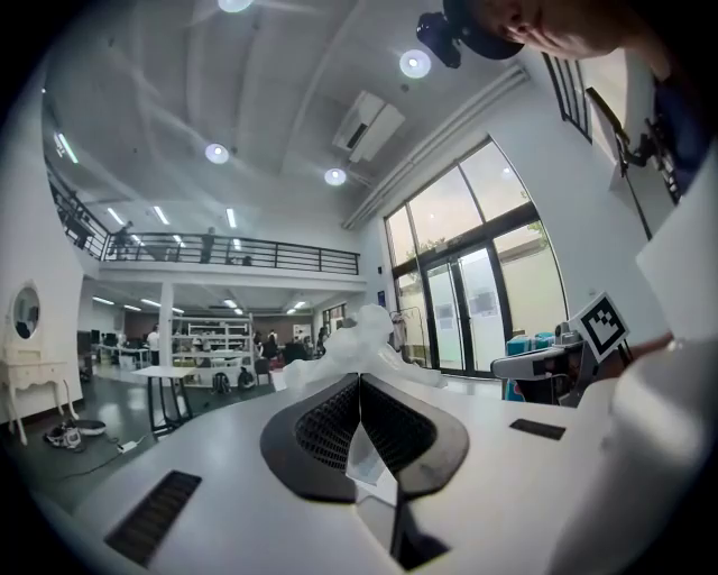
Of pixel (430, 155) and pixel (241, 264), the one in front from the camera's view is pixel (430, 155).
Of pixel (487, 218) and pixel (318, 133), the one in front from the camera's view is pixel (487, 218).
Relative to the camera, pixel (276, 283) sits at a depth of 4.0 m.
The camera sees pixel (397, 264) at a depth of 4.5 m.
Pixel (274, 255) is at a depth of 4.3 m.
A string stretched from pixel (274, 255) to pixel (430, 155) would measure 4.5 m.
